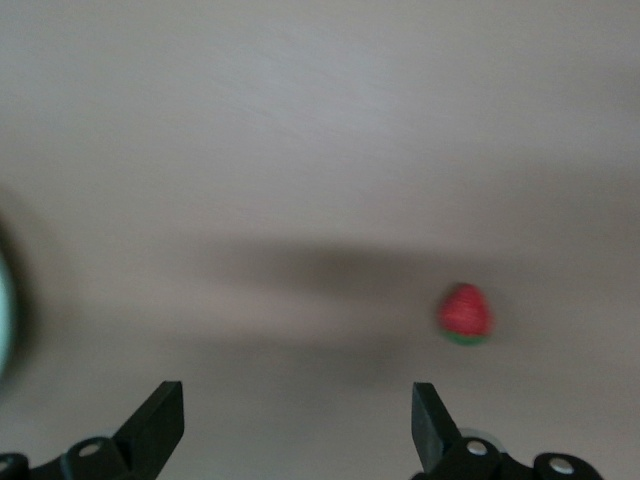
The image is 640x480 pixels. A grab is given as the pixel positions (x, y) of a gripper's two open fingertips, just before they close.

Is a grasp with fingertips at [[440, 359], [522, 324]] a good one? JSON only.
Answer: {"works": false, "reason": "slips"}

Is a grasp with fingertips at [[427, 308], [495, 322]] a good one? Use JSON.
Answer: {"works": true}

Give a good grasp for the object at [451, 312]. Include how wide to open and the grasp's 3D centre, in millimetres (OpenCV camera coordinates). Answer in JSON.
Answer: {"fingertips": [[423, 316], [499, 315]], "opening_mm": 50, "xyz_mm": [92, 48, 256]}

